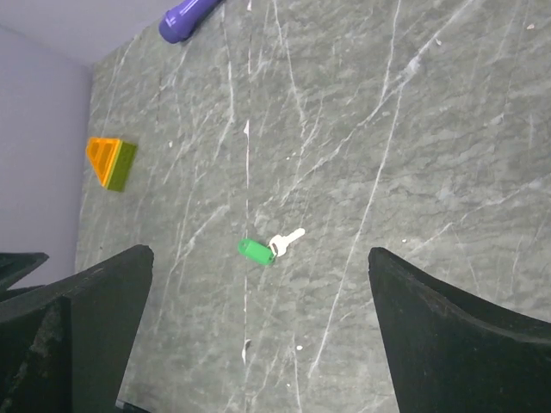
The estimated depth of the spot at pixel 26,243 from the camera is seventy-seven centimetres.
Depth comparison of the spot at pixel 32,250 and the green tag near 255,250: the farther is the spot at pixel 32,250.
The small pale key near 287,239 appears at a camera distance of forty-six centimetres.
From the viewpoint of this photo, the spot at pixel 312,101 is forty-six centimetres away.
From where the picture was taken, the spot at pixel 142,101 is about seventy-two centimetres away.
